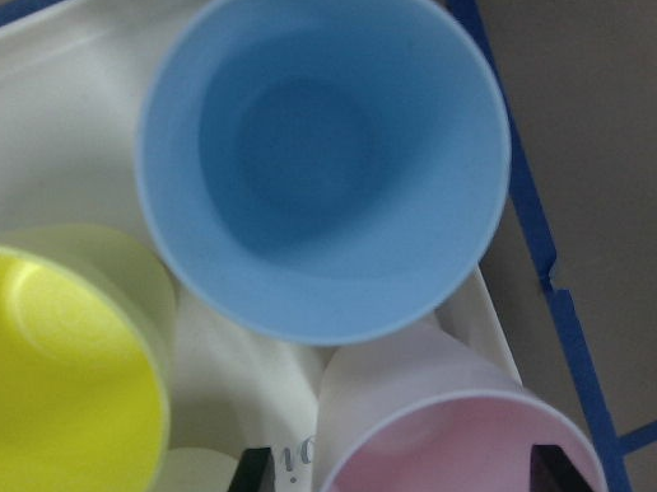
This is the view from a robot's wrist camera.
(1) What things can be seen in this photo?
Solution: There are several cups in blue, yellow and pink, a white tray-like surface under them, blue tape on a grey surface, and two dark gripper tips.
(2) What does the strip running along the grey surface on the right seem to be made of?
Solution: Blue adhesive tape
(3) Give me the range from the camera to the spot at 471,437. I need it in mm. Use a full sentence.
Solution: The range from the camera to the spot at 471,437 is 201 millimetres.
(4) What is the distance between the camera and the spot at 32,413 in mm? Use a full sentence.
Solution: From where the picture was taken, the spot at 32,413 is about 170 millimetres away.
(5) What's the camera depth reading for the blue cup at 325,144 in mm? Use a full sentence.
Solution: The distance between the lens and the blue cup at 325,144 is 194 millimetres.
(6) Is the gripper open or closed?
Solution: The gripper is open, with a wide gap between its two dark fingers.
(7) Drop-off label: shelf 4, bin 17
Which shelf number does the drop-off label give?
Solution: The label gives shelf 4.
